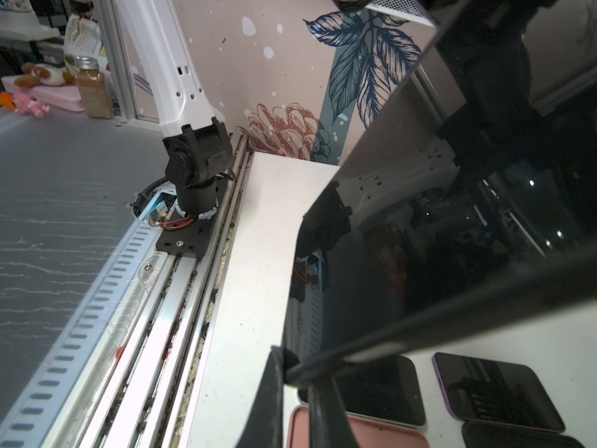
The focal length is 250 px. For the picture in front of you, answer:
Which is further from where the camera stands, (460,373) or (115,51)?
(115,51)

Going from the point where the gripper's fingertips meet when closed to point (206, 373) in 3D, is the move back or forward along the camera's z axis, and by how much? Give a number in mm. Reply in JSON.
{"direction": "forward", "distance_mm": 190}

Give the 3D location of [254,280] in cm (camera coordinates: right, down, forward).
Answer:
(-6.6, 7.9, 37.9)

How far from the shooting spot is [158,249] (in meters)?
0.38

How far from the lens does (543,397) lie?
327 mm

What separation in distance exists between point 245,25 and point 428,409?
712 mm

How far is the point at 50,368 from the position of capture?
0.26 m

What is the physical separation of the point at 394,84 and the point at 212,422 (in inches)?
27.82

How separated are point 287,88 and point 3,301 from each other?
0.61 m

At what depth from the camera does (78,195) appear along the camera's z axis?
42.2 centimetres

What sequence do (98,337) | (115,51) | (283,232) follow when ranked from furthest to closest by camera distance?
(115,51), (283,232), (98,337)

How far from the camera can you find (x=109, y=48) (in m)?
0.54

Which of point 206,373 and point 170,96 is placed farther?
point 170,96

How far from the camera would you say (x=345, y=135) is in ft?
2.29

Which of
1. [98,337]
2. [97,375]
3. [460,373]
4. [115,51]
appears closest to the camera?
[97,375]

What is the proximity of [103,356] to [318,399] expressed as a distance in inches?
12.30

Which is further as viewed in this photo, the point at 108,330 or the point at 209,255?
the point at 209,255

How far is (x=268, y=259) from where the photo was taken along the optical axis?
411 millimetres

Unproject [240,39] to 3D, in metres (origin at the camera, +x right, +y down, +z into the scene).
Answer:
(-0.130, -0.390, 0.560)

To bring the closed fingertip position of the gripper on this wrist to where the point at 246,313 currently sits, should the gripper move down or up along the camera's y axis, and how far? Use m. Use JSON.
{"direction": "down", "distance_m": 0.063}

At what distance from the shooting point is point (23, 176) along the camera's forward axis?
42.6cm

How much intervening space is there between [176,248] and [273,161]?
0.33 m

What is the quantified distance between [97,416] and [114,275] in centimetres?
15.5

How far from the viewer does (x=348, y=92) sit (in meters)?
0.63

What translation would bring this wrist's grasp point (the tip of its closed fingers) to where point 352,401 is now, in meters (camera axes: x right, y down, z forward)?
(0.061, 0.137, 0.189)

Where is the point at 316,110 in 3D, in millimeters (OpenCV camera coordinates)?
(48, -280, 656)

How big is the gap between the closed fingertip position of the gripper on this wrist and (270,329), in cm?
25.3
